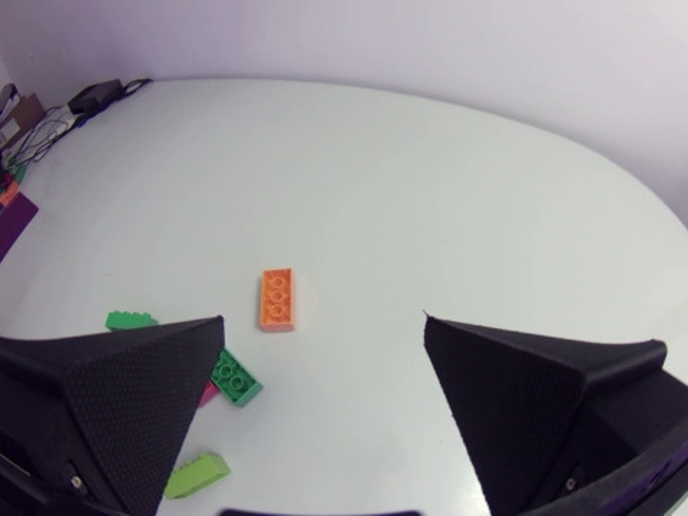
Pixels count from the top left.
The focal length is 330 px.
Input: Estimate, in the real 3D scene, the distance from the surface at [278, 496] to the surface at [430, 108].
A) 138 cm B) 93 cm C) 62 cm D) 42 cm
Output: C
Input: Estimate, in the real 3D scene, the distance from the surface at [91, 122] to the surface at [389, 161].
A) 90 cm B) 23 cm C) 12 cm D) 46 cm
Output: A
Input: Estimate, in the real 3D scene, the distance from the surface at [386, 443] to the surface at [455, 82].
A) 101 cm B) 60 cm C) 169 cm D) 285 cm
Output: B
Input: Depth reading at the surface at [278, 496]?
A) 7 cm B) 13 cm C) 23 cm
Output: C
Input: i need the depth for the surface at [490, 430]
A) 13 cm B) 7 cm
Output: B
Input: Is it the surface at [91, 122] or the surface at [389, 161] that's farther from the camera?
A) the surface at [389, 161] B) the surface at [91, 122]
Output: B
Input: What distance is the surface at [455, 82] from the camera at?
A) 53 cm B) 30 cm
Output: A
